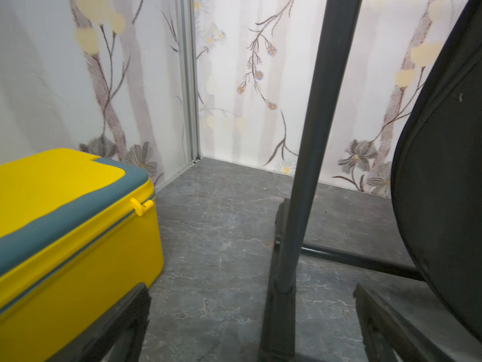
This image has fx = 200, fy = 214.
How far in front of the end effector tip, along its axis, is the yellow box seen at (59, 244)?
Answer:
2.0 in.
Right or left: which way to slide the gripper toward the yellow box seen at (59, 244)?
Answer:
Left.
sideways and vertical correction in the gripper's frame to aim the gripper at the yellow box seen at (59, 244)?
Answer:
Left 5.7 in, then down 0.8 in.
